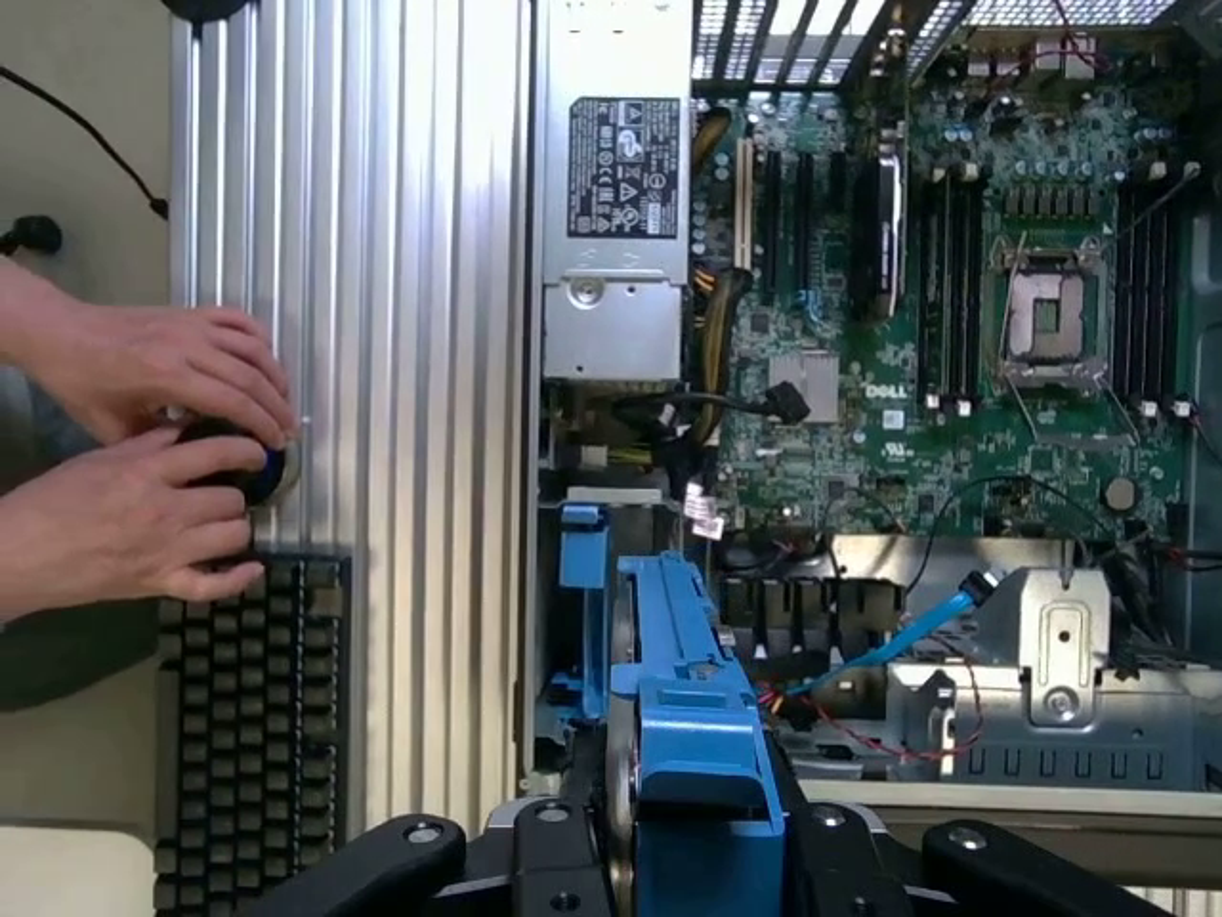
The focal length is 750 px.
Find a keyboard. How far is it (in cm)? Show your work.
Position in the image: (251, 726)
Edge pixels: (177, 733), (341, 737)
Size in pixels = sqrt((341 - 177)^2 + (737 - 733)^2) = 164 px
True size ≈ 10.8 cm
Distance from the camera = focal length * true size / size in pixels = 750 * 10.8 / 164 = 49.4 cm
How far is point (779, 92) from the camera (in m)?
0.488
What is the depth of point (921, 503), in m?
0.489
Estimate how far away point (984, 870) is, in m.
0.100
